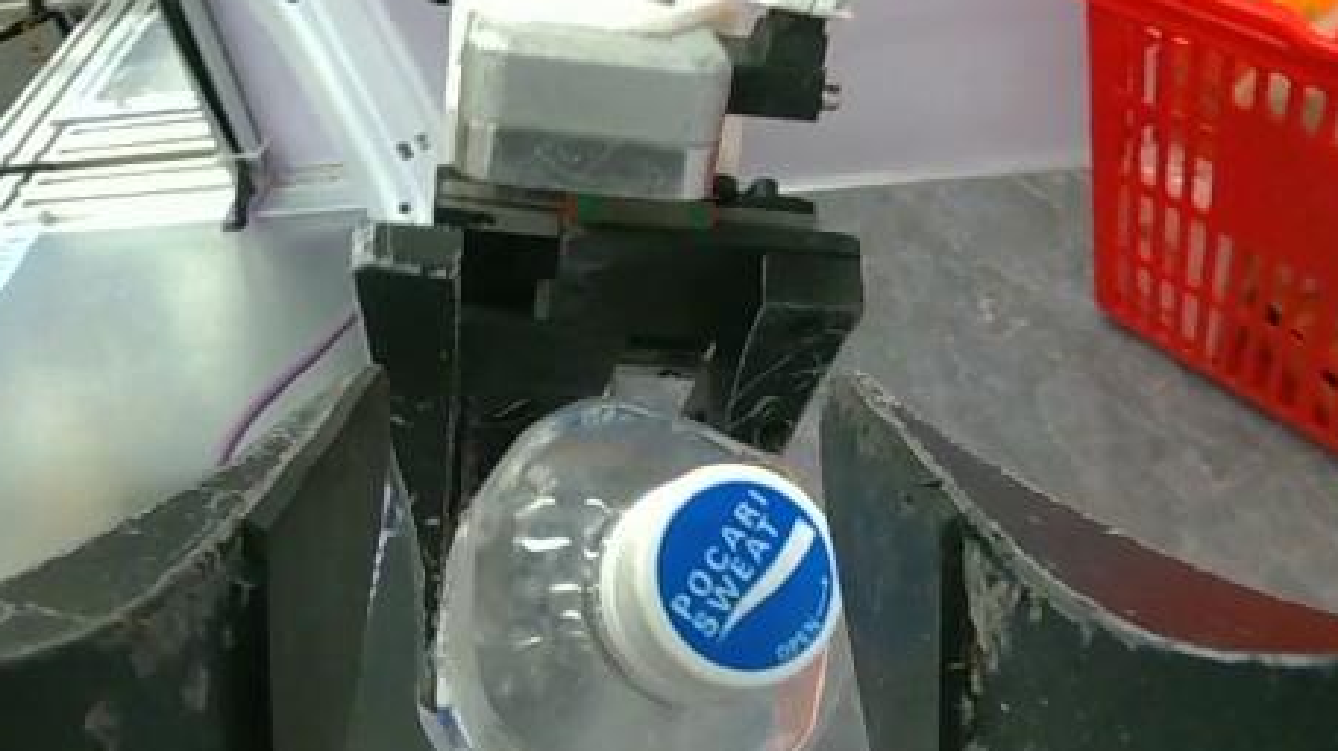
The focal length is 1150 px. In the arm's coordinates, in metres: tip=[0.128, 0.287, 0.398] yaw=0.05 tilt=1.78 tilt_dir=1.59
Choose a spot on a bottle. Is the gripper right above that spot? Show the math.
Bottle: at (635, 658)
Where the gripper would land: (623, 497)
Error right in the picture: about -0.001 m
Error up in the picture: about -0.017 m
Picture right, in the arm's axes = (cos(yaw), sin(yaw)) = (cos(0.05), sin(0.05)) = (0.999, 0.050)
Picture up, in the arm's axes = (-sin(yaw), cos(yaw)) = (-0.050, 0.999)
Move = error right * picture right + error up * picture up = -0.001 * (0.999, 0.050) + (-0.017) * (-0.050, 0.999) = (0.000, -0.017) m
Target = tip + move = (0.128, 0.287) + (0.000, -0.017) = (0.128, 0.270) m
Length of the move = sqrt(0.000^2 + (-0.017)^2) = 0.017 m
Lined up (within 0.02 m)? 0.017 < 0.02, so yes
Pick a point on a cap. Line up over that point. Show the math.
Cap: at (720, 585)
Where the gripper would land: (623, 497)
Error right in the picture: about 0.012 m
Error up in the picture: about -0.015 m
Picture right, in the arm's axes = (cos(yaw), sin(yaw)) = (cos(0.05), sin(0.05)) = (0.999, 0.050)
Picture up, in the arm's axes = (-sin(yaw), cos(yaw)) = (-0.050, 0.999)
Move = error right * picture right + error up * picture up = 0.012 * (0.999, 0.050) + (-0.015) * (-0.050, 0.999) = (0.013, -0.014) m
Target = tip + move = (0.128, 0.287) + (0.013, -0.014) = (0.141, 0.273) m
Length of the move = sqrt(0.013^2 + (-0.014)^2) = 0.019 m
Lined up before the move (within 0.02 m)? 0.019 < 0.02, so yes
